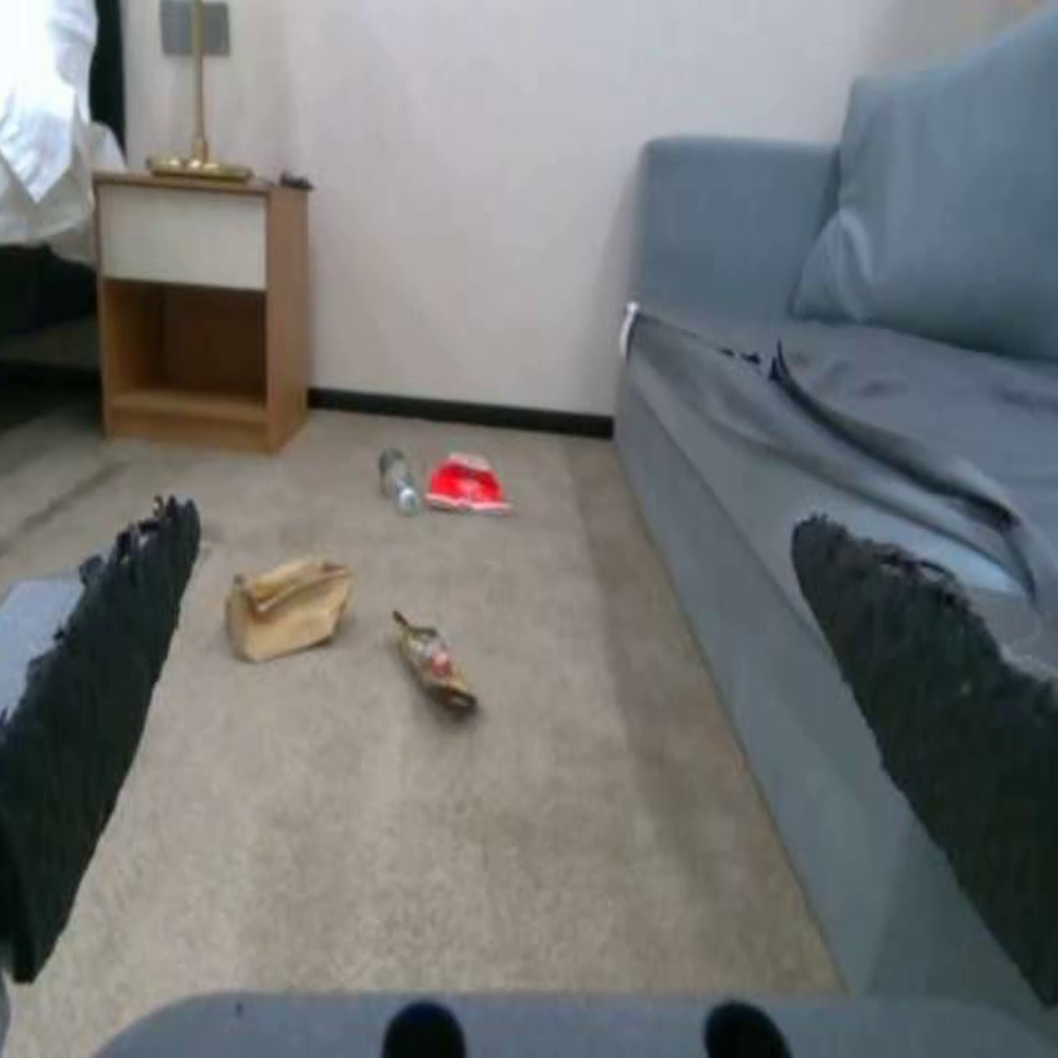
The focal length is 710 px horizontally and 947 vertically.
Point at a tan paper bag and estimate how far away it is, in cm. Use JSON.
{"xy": [282, 612], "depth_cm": 94.3}
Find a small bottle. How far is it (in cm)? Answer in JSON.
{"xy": [396, 475], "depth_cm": 141.5}
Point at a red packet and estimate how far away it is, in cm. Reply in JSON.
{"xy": [463, 482], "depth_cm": 142.3}
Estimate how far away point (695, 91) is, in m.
1.730
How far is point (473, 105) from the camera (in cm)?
179.1
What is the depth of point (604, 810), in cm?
73.1
